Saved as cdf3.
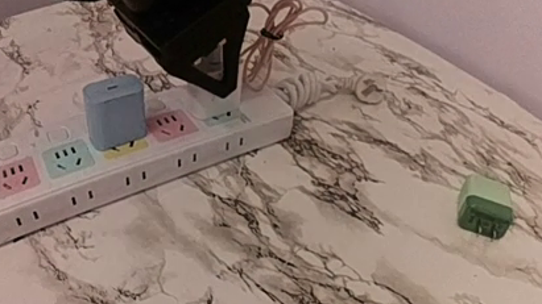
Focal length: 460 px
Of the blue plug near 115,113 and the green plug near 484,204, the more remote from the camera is the green plug.
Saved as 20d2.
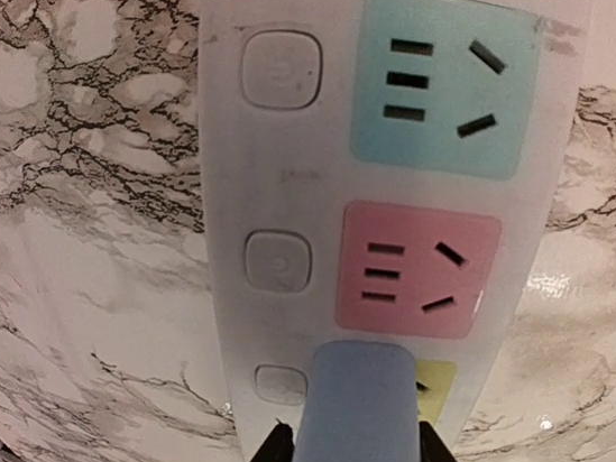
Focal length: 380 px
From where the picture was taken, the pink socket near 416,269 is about 3.2 inches away.
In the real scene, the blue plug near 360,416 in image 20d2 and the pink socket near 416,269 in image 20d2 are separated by 1.3 inches, point to point.
